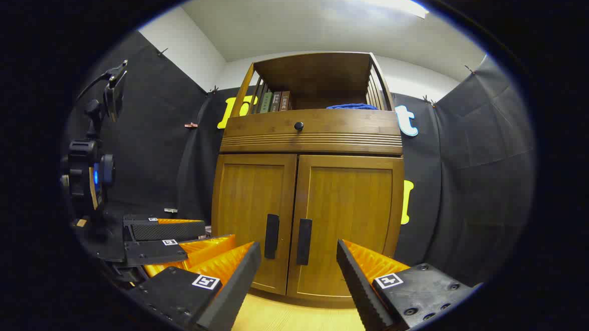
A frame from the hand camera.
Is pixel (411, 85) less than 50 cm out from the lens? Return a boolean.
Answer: False
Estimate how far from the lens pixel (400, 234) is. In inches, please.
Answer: Its depth is about 30.5 in.
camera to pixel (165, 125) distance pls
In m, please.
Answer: Roughly 0.782 m.
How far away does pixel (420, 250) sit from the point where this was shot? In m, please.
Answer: 0.703 m from the camera.
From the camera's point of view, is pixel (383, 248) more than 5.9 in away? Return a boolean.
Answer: True
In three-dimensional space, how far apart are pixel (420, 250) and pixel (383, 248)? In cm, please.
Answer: Somewhere around 87.7 cm.
